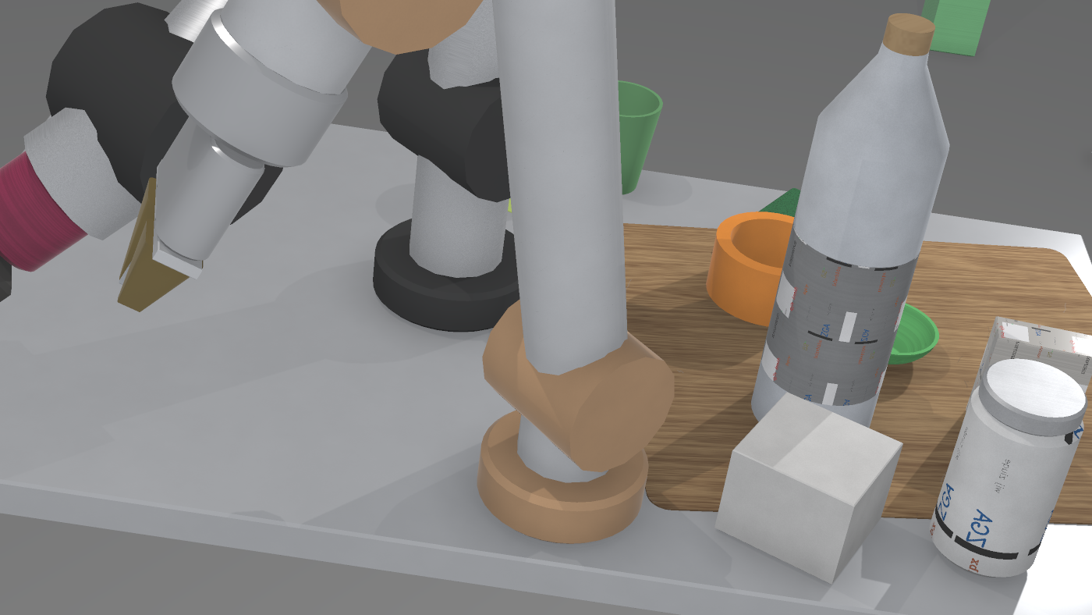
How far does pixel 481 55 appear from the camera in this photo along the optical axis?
116.3 centimetres

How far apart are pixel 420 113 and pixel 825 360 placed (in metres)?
0.335

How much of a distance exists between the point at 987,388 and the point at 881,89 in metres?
0.201

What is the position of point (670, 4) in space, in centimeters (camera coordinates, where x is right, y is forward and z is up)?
(32.0, 428.4, 77.8)

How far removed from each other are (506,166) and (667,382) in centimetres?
23.7

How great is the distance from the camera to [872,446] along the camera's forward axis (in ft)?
3.577

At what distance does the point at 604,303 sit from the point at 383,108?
315mm

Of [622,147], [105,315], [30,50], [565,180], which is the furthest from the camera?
[30,50]

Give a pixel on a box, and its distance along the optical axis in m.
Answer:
[807, 486], 1.049 m

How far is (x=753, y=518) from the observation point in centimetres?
108.4

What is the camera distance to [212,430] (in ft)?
3.703

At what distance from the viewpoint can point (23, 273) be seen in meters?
1.257

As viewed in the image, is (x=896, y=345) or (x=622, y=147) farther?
(x=622, y=147)

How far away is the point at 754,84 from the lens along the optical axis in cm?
393.9

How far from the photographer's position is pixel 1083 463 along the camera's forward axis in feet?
3.994

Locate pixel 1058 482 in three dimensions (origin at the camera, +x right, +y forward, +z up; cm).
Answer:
(32.5, 105.7, -11.1)

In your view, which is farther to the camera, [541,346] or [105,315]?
[105,315]

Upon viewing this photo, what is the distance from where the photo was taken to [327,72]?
73.9 cm

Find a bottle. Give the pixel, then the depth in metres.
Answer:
(857, 232), 1.094 metres
